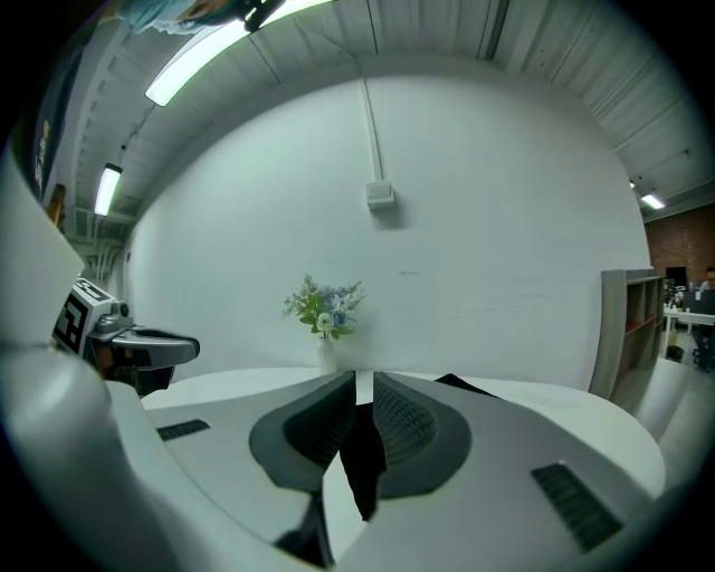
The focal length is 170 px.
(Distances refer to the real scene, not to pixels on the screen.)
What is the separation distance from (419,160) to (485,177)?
0.26 m

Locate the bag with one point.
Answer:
[466, 388]

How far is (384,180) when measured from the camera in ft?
1.79

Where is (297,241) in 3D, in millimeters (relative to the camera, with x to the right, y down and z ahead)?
(-235, -171, 604)

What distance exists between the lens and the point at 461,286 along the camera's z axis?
49.6 cm

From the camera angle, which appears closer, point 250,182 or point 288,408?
point 288,408

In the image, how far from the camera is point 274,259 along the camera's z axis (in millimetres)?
624

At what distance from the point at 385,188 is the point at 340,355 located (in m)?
0.59

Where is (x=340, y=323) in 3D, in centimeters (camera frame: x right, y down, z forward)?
(-4.7, 8.7, 39.4)

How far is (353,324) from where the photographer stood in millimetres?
560

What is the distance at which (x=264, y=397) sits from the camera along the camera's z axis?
68mm

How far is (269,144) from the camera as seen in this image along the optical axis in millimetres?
652

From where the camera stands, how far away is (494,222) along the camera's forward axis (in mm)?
474

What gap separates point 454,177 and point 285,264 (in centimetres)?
70.7

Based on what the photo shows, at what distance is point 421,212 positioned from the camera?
52.3 centimetres

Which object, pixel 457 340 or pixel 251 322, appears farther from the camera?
pixel 251 322

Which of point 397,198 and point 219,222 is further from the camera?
point 219,222

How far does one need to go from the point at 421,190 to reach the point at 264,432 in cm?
66.6
